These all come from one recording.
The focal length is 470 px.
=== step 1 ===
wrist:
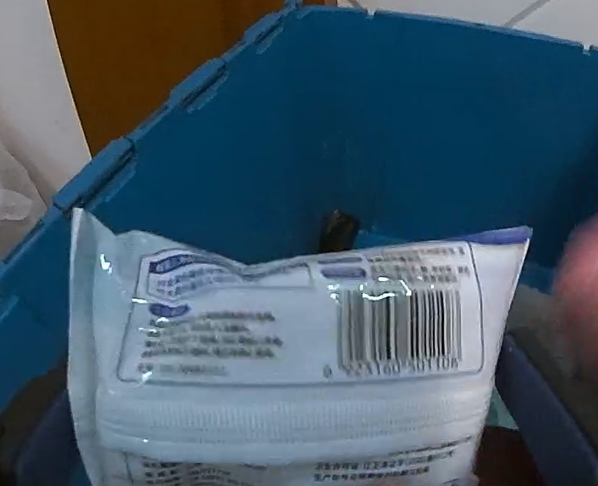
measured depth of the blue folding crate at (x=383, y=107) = 19.3 in
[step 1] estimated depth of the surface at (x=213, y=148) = 13.5 in
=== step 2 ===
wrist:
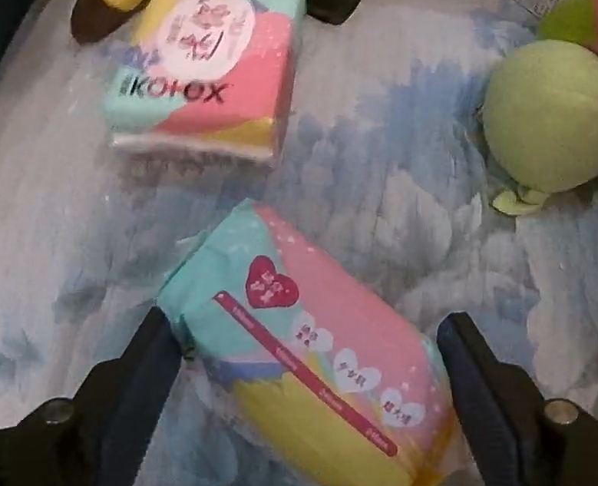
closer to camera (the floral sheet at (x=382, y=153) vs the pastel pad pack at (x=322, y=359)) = The pastel pad pack
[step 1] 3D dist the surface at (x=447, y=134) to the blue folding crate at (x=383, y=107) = 3.0 in
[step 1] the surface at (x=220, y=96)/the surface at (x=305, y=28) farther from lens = The surface at (x=305, y=28)
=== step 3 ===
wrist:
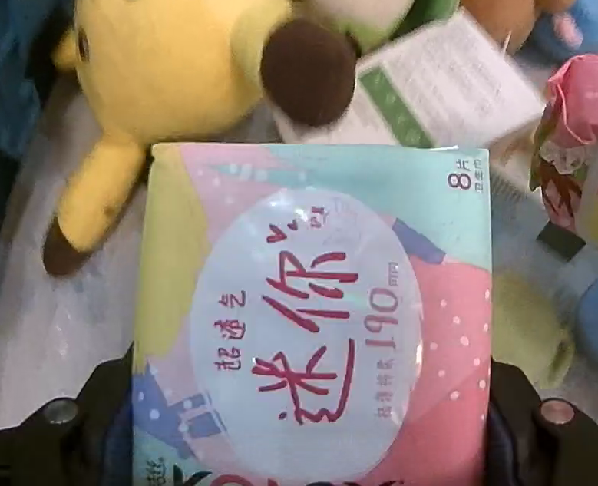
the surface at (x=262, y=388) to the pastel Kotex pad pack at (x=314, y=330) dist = 0.5 in
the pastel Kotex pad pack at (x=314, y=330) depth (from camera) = 3.2 in
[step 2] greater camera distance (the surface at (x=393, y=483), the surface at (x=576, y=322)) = The surface at (x=576, y=322)
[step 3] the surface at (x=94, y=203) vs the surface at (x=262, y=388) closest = The surface at (x=262, y=388)
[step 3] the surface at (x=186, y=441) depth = 3.1 in
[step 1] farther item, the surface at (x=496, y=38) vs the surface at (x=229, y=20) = The surface at (x=229, y=20)
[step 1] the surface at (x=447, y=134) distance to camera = 18.9 in
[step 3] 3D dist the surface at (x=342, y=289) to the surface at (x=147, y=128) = 8.1 in
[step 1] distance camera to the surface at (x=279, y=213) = 18.1 in
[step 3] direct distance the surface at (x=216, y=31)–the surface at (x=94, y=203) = 4.9 in
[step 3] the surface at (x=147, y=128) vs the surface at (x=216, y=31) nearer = The surface at (x=216, y=31)
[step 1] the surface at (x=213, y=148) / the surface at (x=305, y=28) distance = 7.9 in
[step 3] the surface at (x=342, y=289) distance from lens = 3.2 in
